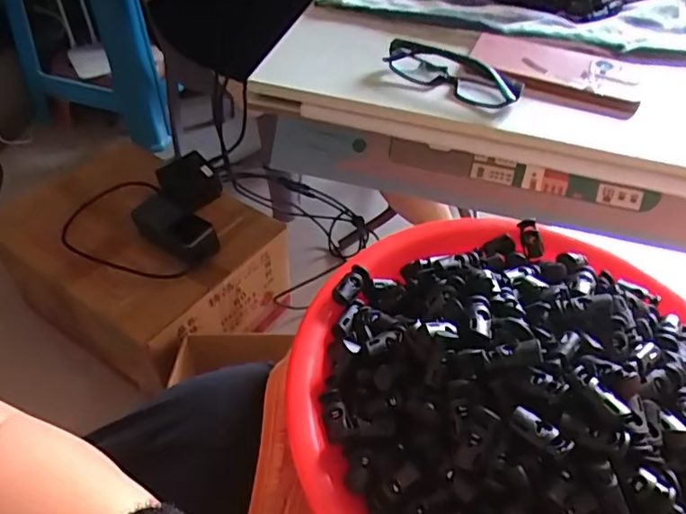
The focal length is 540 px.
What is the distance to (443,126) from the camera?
501 mm

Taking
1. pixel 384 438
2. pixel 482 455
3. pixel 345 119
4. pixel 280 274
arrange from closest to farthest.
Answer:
1. pixel 482 455
2. pixel 384 438
3. pixel 345 119
4. pixel 280 274

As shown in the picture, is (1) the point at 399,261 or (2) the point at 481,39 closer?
(1) the point at 399,261

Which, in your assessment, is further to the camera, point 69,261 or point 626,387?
point 69,261

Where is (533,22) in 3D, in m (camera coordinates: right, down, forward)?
(0.214, -0.264, 0.606)

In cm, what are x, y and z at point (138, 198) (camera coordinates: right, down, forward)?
(-32.1, -9.3, 84.9)

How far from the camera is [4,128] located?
1.183m

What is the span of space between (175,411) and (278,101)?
0.325 m

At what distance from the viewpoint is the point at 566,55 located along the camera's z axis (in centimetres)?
57.1

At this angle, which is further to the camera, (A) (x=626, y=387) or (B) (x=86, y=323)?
(B) (x=86, y=323)

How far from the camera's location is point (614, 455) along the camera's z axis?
227 millimetres

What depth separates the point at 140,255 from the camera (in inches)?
30.69

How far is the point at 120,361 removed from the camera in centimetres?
79.0

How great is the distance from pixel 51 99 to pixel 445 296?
4.050ft

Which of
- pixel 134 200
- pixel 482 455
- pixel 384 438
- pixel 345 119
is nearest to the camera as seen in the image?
pixel 482 455

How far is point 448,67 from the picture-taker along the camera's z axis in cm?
55.2

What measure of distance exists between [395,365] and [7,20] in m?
1.190

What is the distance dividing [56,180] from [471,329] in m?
0.954

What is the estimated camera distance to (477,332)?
0.273 m

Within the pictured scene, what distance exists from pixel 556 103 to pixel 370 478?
1.312ft

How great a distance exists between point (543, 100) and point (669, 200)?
0.626 feet

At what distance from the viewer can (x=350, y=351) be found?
29.4 centimetres

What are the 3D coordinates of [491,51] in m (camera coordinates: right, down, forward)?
(0.154, -0.214, 0.561)
